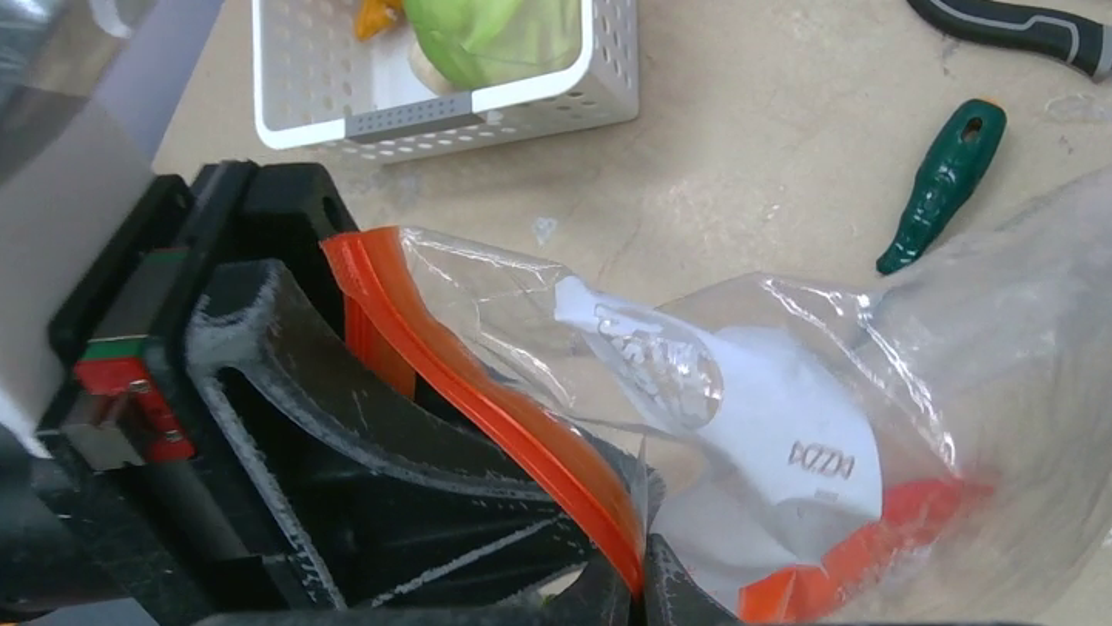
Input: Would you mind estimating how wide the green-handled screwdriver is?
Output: about 24mm
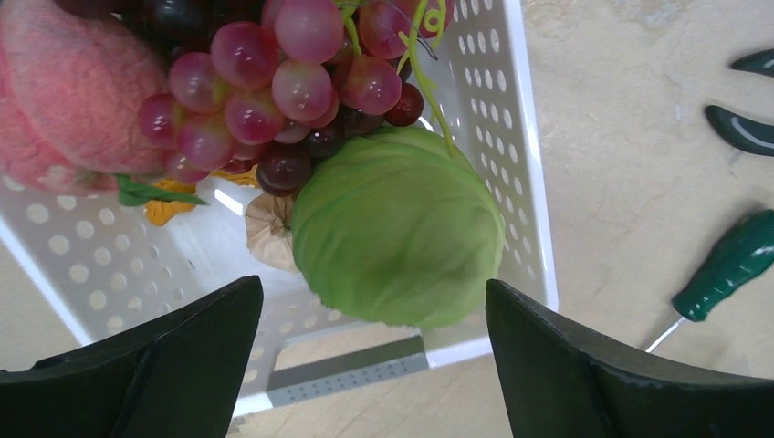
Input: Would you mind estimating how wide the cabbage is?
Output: about 88mm
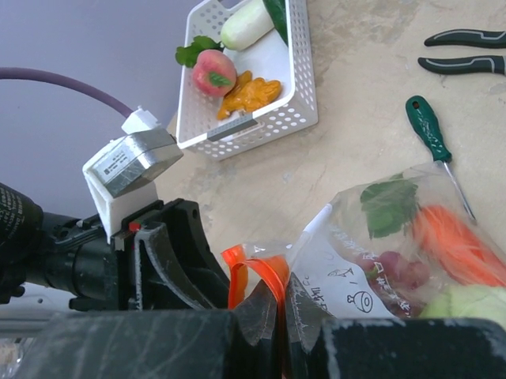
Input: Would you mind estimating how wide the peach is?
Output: about 67mm
